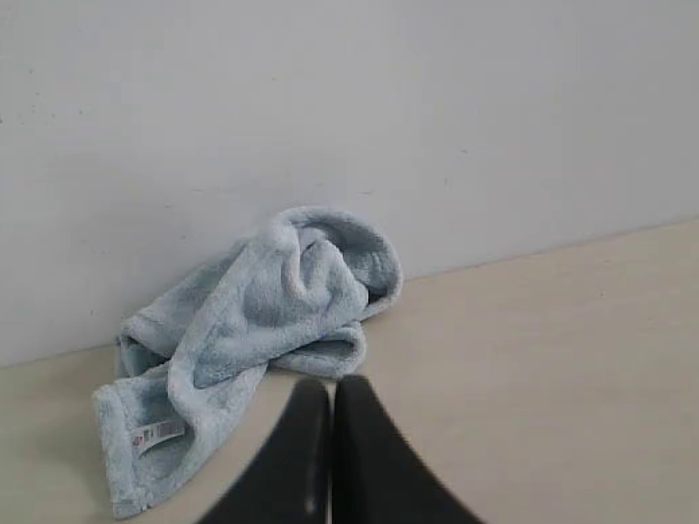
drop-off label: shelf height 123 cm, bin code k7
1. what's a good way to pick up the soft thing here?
pinch a raised fold of the fabric and lift it slowly.
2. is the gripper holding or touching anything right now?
no, its fingers look closed with nothing held between them.
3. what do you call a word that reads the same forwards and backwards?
a palindrome
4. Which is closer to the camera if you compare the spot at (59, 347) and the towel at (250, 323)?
The towel at (250, 323)
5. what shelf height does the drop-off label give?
123 cm
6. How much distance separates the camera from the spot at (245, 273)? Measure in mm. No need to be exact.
~609 millimetres
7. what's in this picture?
a crumpled light blue towel with a white tag lies on a tan surface against a pale wall, with dark gripper fingers at the bottom.
